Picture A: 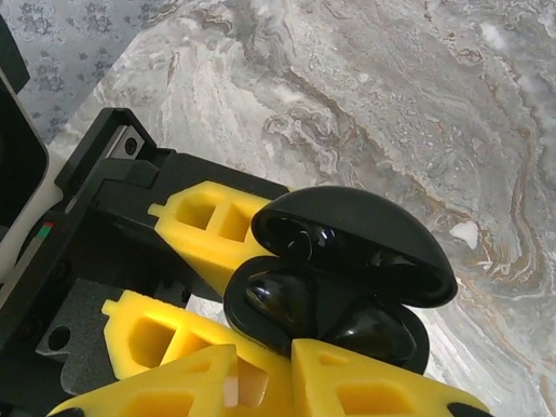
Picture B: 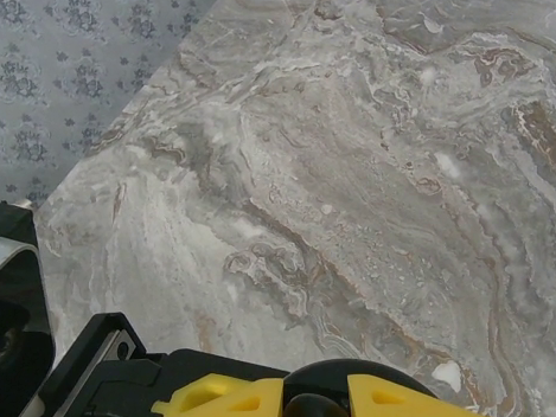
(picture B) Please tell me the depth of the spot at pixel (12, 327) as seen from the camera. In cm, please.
9.4
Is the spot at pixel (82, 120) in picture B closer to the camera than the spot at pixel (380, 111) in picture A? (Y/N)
N
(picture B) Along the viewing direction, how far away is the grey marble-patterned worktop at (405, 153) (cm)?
42.5
